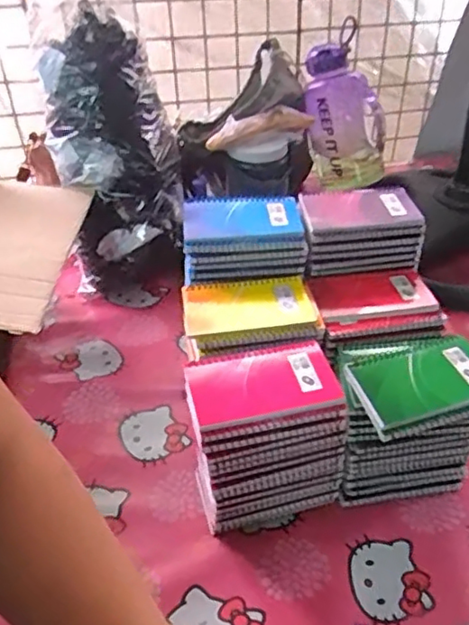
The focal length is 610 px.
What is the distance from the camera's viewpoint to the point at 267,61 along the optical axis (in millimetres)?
969

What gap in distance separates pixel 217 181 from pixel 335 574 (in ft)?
2.171

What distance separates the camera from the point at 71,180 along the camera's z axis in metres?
0.872

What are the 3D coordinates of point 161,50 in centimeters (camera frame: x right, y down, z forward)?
(-12.0, -44.2, 105.8)

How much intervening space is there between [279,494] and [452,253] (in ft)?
1.834

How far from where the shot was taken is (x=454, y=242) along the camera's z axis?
0.960 meters

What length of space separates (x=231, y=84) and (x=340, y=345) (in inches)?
25.24

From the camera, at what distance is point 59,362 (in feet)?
2.633

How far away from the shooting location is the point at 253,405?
52.9cm

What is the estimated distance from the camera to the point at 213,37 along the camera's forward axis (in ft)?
3.424

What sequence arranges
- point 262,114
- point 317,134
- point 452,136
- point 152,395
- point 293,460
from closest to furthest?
1. point 293,460
2. point 152,395
3. point 262,114
4. point 317,134
5. point 452,136

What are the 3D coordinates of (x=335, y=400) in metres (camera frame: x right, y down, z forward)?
(0.091, 0.079, 0.534)

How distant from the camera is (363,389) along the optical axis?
1.822ft

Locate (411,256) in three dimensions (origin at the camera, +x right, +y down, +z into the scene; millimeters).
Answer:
(208, -65, 698)

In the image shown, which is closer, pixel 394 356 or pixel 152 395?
pixel 394 356

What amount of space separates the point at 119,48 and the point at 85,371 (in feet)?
1.422

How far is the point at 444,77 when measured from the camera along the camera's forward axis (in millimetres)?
1178

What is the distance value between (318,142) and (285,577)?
0.765m

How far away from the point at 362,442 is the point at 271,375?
0.112 m

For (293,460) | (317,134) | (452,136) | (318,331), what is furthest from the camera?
(452,136)

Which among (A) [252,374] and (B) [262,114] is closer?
(A) [252,374]

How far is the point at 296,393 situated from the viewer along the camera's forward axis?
21.32 inches

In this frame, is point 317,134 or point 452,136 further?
point 452,136
